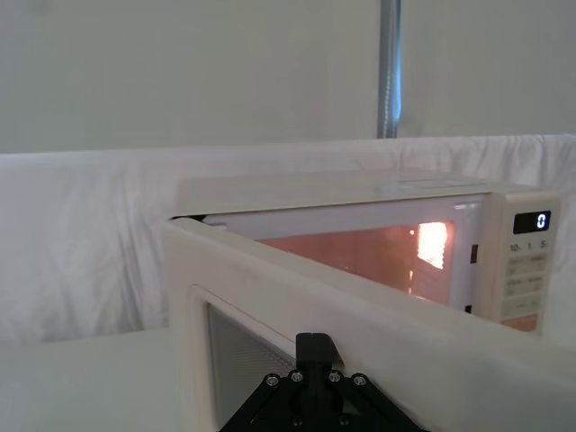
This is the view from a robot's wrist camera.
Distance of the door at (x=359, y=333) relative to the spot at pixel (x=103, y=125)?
844 millimeters.
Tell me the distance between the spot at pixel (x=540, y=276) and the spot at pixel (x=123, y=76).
873 millimeters.
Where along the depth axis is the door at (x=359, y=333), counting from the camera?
159 millimeters.
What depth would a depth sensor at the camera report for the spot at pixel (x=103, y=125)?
816 millimeters.
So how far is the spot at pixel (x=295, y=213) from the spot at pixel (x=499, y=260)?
250 millimeters.
